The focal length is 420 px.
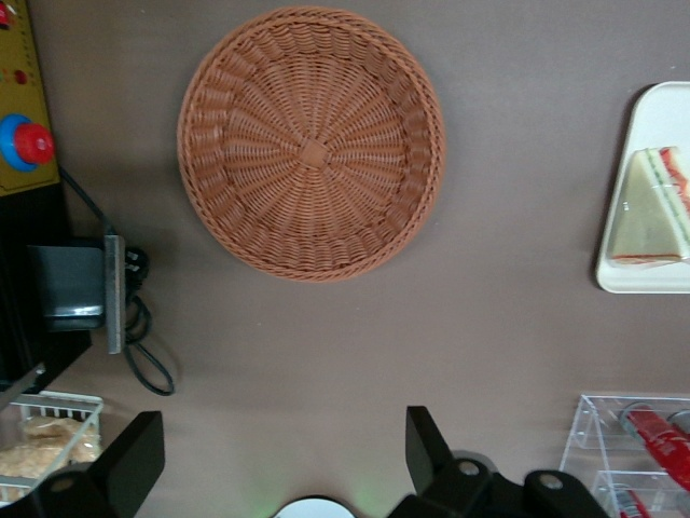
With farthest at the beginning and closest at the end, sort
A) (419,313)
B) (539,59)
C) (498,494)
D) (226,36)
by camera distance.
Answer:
(419,313), (539,59), (226,36), (498,494)

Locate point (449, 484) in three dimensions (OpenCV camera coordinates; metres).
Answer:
(0.023, 0.049, 0.094)

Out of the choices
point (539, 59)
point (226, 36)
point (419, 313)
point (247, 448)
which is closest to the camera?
point (226, 36)

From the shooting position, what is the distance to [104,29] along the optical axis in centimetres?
46.4

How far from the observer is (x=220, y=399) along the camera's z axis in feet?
2.091

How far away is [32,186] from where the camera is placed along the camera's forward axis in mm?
468

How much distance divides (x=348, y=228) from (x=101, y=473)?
17.63 inches

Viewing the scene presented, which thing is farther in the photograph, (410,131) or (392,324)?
(392,324)

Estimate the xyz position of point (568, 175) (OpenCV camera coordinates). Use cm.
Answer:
(27.6, -11.2, 52.0)

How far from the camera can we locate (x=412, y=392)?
0.633m

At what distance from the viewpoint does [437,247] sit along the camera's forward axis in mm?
553

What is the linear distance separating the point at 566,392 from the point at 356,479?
364mm

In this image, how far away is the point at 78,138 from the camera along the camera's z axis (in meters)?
0.504

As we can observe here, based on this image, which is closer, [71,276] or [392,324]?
[71,276]

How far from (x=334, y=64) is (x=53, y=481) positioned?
466mm

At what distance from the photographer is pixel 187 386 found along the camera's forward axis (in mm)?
629

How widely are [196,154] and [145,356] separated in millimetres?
319

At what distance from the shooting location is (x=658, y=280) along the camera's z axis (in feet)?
1.859

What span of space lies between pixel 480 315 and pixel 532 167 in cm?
20.9

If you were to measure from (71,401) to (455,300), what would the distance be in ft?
1.944

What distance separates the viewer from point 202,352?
1.996 ft

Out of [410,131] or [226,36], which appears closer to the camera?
[226,36]

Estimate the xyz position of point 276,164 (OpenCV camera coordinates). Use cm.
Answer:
(-8.7, -12.1, 50.7)
